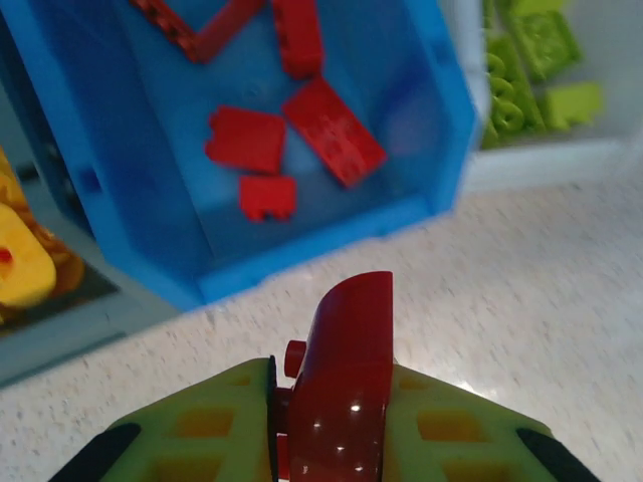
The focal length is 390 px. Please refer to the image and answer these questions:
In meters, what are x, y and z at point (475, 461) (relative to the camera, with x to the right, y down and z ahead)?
(0.022, 0.032, 0.055)

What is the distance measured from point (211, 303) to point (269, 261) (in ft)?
0.123

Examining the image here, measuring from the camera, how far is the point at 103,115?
165 mm

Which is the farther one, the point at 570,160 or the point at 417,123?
the point at 570,160

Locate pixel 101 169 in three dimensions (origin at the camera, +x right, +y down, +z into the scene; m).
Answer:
(-0.082, -0.027, 0.144)

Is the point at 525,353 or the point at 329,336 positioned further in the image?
the point at 525,353

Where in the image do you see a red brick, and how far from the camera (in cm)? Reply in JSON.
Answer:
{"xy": [348, 321], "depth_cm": 7.7}

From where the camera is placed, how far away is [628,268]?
0.274 metres

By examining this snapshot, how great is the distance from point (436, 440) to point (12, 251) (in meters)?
0.246

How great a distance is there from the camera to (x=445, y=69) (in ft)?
0.495

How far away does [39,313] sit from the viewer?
0.229 meters

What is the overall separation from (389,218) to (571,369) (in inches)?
7.38

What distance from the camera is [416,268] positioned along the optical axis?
26.5cm

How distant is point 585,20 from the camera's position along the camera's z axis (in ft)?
0.798

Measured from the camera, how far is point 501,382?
0.272 meters

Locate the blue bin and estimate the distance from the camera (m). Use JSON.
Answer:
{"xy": [302, 261], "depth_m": 0.206}

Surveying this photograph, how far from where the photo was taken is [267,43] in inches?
9.82

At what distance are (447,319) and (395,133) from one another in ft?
0.437

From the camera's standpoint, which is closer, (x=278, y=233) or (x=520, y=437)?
(x=520, y=437)
